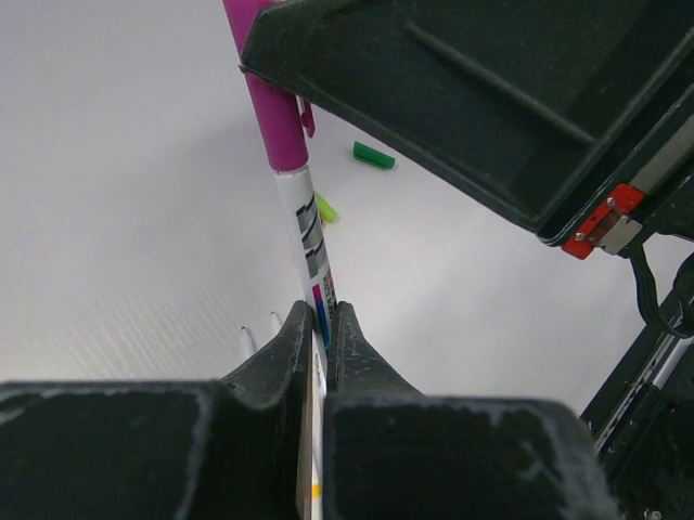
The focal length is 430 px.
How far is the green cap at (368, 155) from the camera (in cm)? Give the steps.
Real span ≈ 4.0 cm
Opposite edges: (354, 149), (392, 166)
Span in pixels = √((392 − 354)² + (166 − 149)²) = 42 px
Distance = focal length × real span ÷ span in pixels = 430 × 4.0 ÷ 42 = 41.0 cm
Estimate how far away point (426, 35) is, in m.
0.090
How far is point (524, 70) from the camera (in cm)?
9.0
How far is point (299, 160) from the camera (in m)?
0.114
